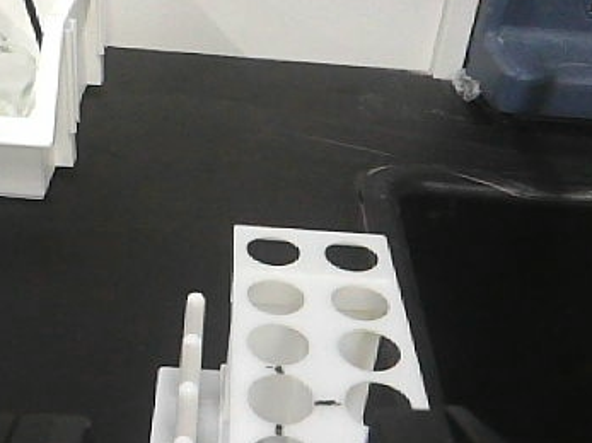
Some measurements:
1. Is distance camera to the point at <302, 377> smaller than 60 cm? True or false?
True
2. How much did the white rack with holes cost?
Can't tell from the photo.
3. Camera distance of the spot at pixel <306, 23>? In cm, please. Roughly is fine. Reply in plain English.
That's 76 cm.
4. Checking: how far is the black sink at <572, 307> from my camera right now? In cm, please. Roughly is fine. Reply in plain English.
Depth: 67 cm.
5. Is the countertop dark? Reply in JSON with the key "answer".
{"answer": "yes"}
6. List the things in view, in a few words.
White rack with holes, white pegs, black countertop, black sink, blue plastic object, white container
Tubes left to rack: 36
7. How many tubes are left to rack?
36 tubes
